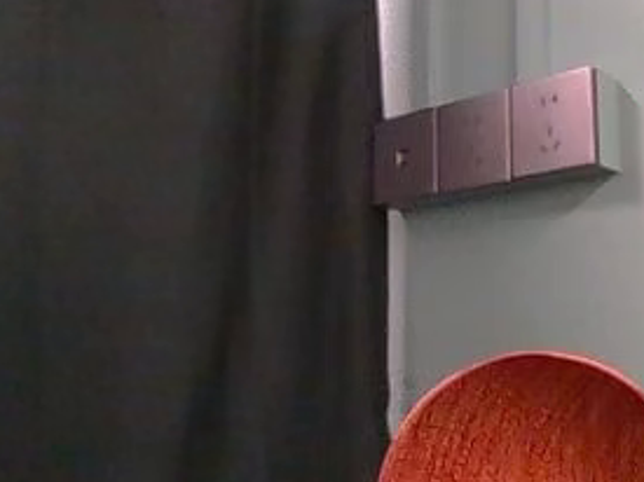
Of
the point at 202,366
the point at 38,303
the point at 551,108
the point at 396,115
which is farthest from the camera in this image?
the point at 396,115

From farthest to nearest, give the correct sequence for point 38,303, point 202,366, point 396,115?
point 396,115
point 202,366
point 38,303

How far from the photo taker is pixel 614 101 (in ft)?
2.461

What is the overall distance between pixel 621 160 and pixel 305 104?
32.0 cm

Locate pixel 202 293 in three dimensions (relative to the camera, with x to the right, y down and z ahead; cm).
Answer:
(-10.5, 4.7, 87.1)

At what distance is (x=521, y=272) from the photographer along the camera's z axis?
82.2 cm

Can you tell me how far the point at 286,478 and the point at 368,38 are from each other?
43.8cm

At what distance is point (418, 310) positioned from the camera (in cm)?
91.5

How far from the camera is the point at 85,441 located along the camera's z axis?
32.39 inches

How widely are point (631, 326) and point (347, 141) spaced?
33.9cm

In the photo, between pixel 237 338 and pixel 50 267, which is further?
pixel 237 338

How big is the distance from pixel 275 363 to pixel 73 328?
0.182 metres

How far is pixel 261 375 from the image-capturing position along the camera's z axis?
2.905 ft

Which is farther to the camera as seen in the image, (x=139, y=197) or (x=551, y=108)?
(x=139, y=197)

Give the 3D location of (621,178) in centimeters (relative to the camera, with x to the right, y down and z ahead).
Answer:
(25.2, -5.2, 75.0)

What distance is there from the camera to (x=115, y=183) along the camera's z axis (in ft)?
2.760

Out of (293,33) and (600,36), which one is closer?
(600,36)

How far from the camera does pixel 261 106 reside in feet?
2.949

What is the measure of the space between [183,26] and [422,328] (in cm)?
36.4

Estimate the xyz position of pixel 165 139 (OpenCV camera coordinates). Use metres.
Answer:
(-0.138, -0.093, 0.862)

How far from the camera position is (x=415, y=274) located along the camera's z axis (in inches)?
36.29

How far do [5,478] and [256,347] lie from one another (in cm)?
22.9

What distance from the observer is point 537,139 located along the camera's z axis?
30.05 inches
